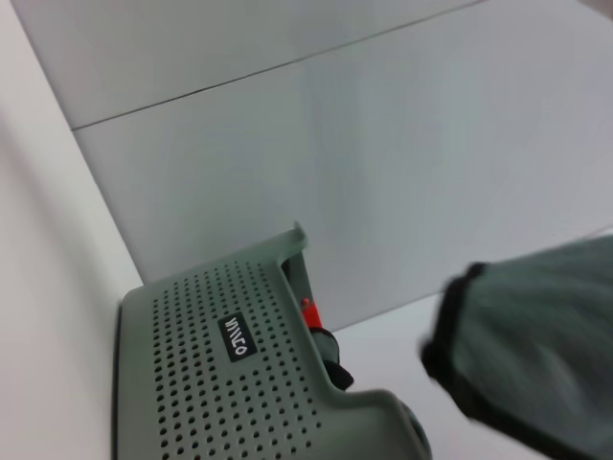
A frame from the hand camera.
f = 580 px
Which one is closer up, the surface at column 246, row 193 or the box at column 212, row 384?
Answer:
The box at column 212, row 384.
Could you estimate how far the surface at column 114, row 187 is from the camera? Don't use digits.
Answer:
Six hundred fifty-eight millimetres.
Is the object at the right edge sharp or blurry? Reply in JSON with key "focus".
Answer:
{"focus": "blurry"}
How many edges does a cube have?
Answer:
Twelve edges
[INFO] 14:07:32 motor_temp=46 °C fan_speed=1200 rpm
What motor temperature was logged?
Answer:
The logged motor temperature was 46 °C.
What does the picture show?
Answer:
A grey-green plastic container dotted with small holes stands against a pale tiled wall, with something red and black behind its front edge and a blurry dark-edged grey-green object at the right.
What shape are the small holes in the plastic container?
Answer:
The small holes are round.
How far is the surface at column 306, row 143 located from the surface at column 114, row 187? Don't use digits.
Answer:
Two hundred twenty-five millimetres.
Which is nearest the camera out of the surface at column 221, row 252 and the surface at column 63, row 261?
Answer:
The surface at column 63, row 261.
